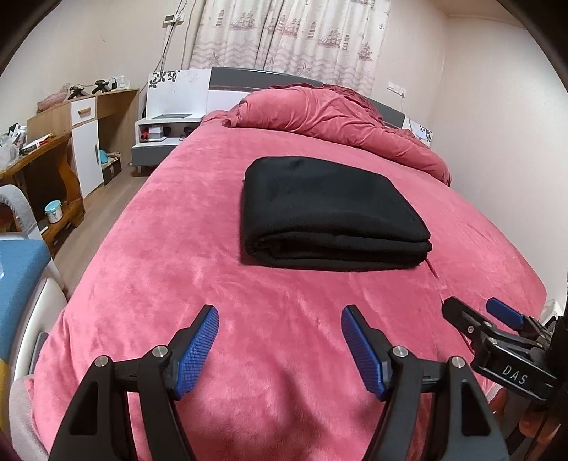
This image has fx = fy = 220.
The spot at pixel x=313, y=361 further away than the spot at pixel x=336, y=276? Reply YES or NO.

NO

how far away is the spot at pixel x=313, y=361 from the spot at pixel x=340, y=92
Measure in millimetres. Digits only.

1999

Check if the spot at pixel x=183, y=184 is closer to camera than the spot at pixel x=160, y=204. Reply YES or NO.

NO

closest to cam between the spot at pixel x=375, y=338 and the spot at pixel x=340, y=92?

spot at pixel x=375, y=338

